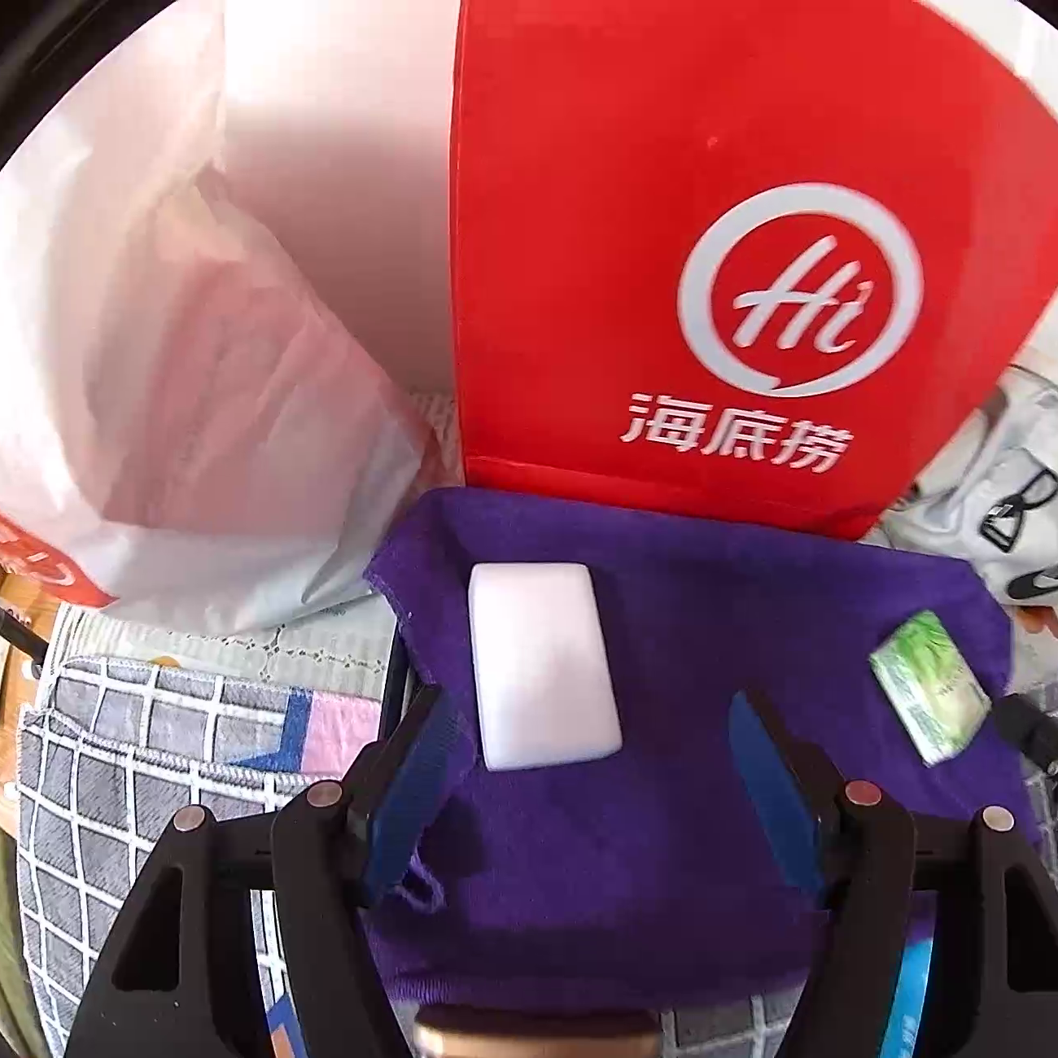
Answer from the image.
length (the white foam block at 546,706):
3.2 in
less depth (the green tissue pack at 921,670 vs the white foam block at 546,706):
the white foam block
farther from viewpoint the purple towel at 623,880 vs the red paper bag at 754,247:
the purple towel
